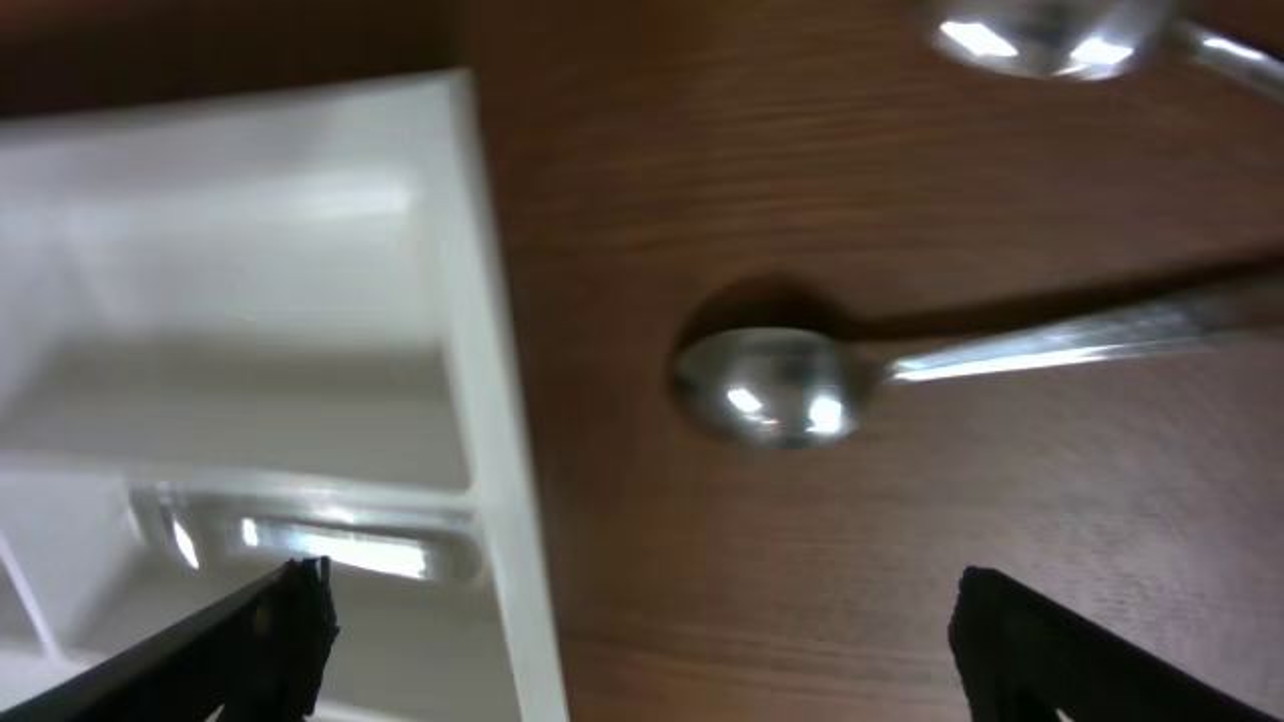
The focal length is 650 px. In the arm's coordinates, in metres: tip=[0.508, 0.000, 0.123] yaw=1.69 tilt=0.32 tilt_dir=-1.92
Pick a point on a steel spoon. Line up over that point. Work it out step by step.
Steel spoon: pixel (773, 384)
Where the gripper would land: (747, 365)
Offset right in the picture: about 0.008 m
Offset up in the picture: about -0.005 m
Picture right, in the arm's axes = (cos(yaw), sin(yaw)) = (cos(1.69), sin(1.69)) = (-0.119, 0.993)
Picture up, in the arm's axes = (-sin(yaw), cos(yaw)) = (-0.993, -0.119)
Move = offset right * picture right + offset up * picture up = 0.008 * (-0.119, 0.993) + (-0.005) * (-0.993, -0.119) = (0.004, 0.009) m
Goal = tip + move = (0.508, 0.000) + (0.004, 0.009) = (0.512, 0.009) m
Length of the move = sqrt(0.004^2 + 0.009^2) = 0.010 m
Lined up before moving (within 0.02 m)? 0.010 < 0.02, so yes
